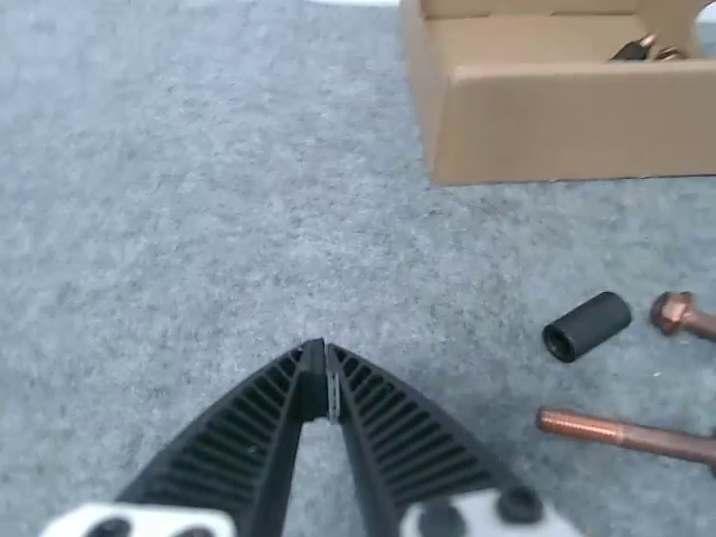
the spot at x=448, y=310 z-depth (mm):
233
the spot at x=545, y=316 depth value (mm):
231
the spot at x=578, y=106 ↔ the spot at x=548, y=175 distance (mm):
45
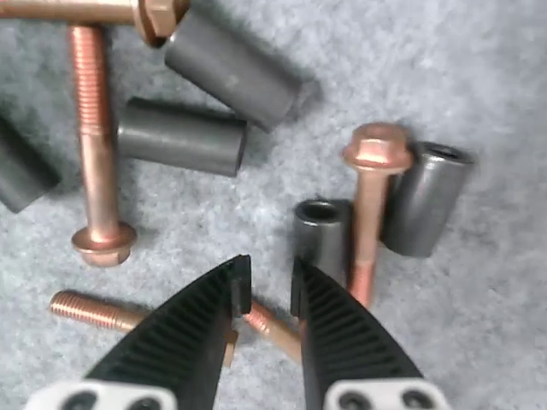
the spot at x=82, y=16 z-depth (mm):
100
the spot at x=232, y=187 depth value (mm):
134
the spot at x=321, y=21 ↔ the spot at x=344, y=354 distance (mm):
89
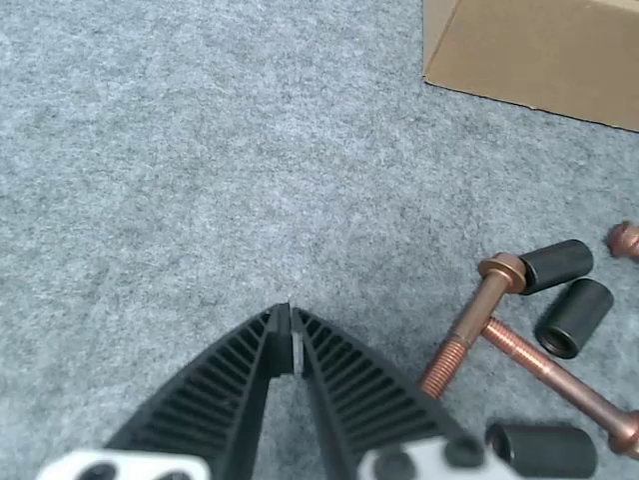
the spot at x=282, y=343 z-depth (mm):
120
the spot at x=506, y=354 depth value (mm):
190
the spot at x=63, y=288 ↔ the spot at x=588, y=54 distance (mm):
263
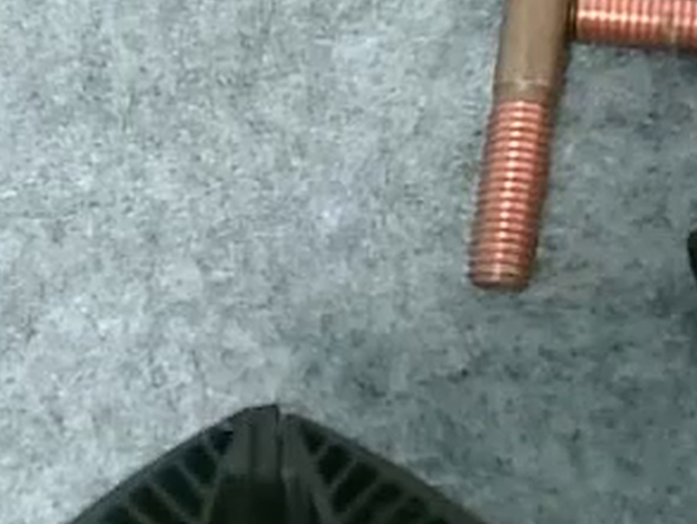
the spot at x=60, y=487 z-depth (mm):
163
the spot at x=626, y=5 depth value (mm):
160
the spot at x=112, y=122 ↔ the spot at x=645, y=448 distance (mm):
98
